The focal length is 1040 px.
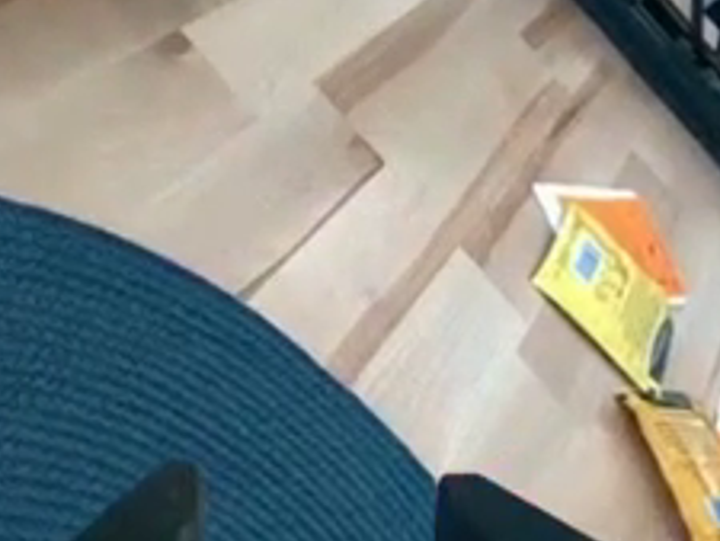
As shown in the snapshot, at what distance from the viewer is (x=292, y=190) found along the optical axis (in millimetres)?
372

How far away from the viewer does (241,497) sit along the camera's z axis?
281 mm

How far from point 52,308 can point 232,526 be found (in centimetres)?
7.6

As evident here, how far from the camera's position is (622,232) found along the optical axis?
1.691ft

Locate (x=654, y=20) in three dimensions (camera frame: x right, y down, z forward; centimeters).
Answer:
(17.6, -15.1, 66.4)

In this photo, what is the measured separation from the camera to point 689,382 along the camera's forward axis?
1.605 ft

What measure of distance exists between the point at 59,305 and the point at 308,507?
0.091 m

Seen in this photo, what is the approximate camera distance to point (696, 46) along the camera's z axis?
2.190 ft

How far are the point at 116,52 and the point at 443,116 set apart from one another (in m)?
0.169

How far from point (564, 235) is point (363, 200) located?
4.75 inches

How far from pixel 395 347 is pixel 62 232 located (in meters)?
0.128

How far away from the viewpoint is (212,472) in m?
0.279

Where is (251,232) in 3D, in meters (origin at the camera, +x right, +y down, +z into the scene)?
(-0.037, -0.013, 0.346)

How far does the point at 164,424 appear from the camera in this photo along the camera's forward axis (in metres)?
0.277

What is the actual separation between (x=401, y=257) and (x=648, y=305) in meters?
0.155

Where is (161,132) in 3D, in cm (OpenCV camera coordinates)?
(-6.6, -4.5, 34.2)

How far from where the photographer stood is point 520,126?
512 mm

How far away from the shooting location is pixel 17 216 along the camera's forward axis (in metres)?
0.280
